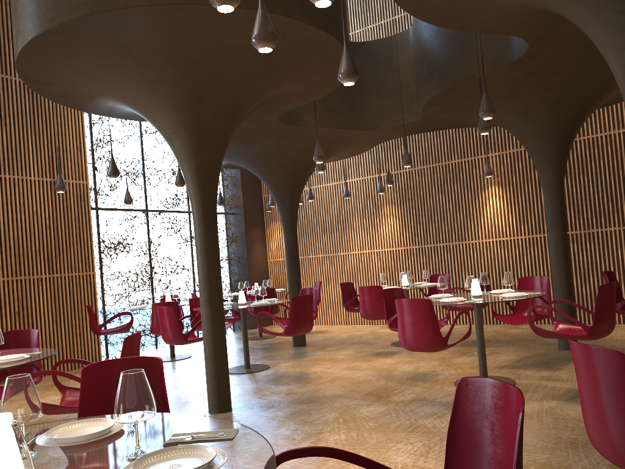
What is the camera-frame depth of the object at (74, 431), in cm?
219.2
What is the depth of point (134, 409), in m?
1.821
